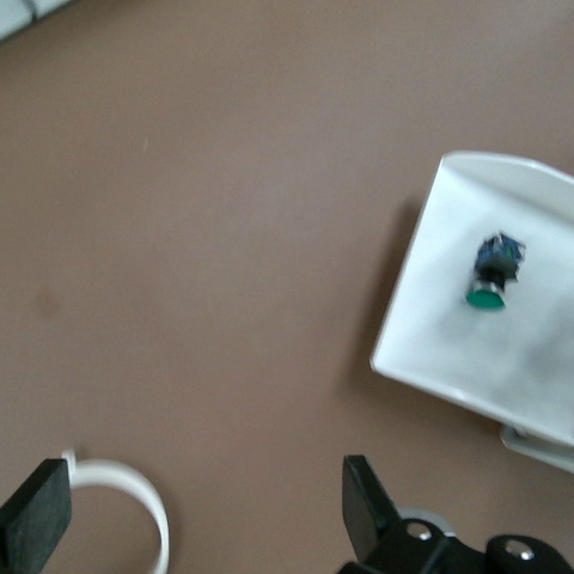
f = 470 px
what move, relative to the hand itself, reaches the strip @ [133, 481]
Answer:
Left: 4.1 in, then down: 6.7 in, then forward: 12.6 in
